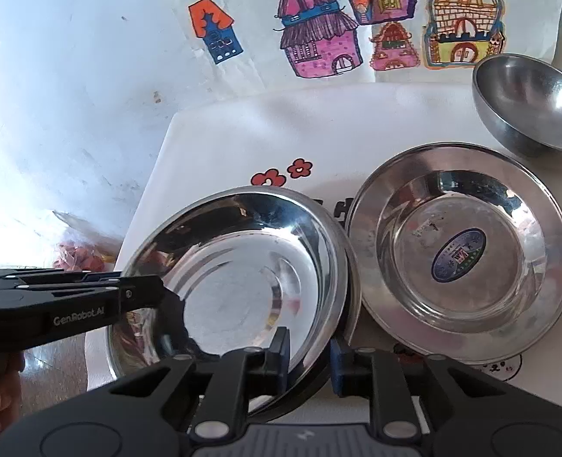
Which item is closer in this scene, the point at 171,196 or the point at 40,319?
the point at 40,319

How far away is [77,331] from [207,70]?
0.999 ft

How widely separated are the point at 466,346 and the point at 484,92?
0.646ft

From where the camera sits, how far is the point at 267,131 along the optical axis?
0.310 m

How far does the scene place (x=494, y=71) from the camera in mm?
209

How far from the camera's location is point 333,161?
267 mm

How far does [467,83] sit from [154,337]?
0.357 metres

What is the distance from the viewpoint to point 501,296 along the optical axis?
0.171m

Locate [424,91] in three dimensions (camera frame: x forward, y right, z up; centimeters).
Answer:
(27.6, 13.9, 14.0)

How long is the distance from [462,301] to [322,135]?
0.186 m

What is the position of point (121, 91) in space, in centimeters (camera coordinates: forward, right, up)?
(36.7, -21.6, 18.7)

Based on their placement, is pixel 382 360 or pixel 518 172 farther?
pixel 518 172

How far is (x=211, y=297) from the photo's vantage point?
0.629ft

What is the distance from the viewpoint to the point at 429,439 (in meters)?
0.047

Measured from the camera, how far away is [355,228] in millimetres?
209

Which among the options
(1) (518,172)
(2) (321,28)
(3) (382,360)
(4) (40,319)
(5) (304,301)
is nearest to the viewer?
(3) (382,360)

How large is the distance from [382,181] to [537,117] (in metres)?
0.159

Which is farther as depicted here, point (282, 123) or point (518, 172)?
point (282, 123)

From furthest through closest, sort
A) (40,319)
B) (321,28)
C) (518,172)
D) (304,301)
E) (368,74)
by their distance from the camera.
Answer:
(368,74)
(321,28)
(518,172)
(304,301)
(40,319)

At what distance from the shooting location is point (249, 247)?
0.647ft

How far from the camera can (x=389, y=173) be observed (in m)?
0.219

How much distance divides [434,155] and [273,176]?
0.446 feet

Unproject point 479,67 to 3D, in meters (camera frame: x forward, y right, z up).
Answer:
(0.209, 0.163, 0.142)
